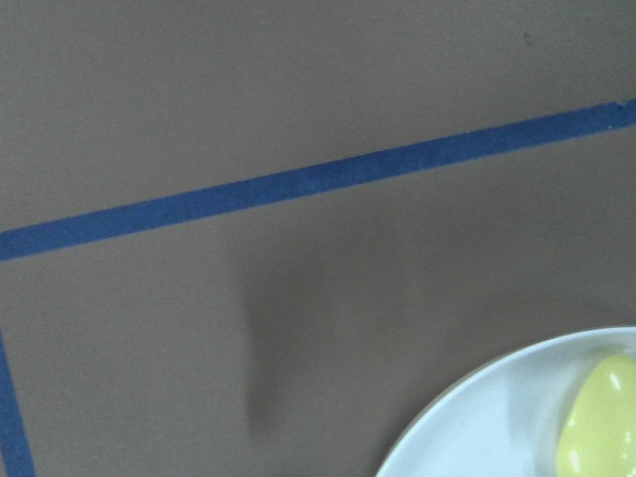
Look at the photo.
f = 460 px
- More than 8 centimeters between the camera and the spot at pixel (600, 189)?
- yes
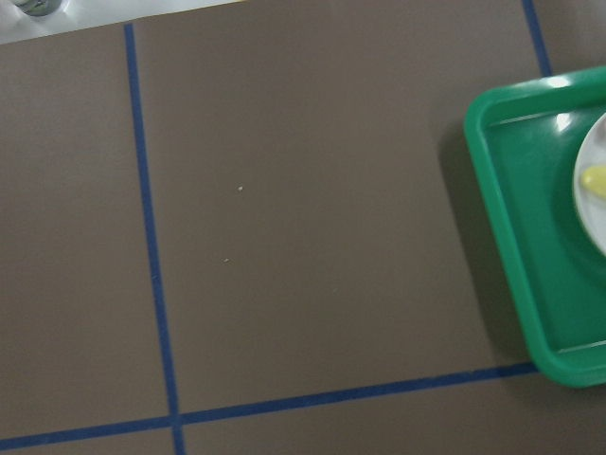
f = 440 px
- More than 20 centimeters between the camera and the spot at pixel (88, 362)?
- yes
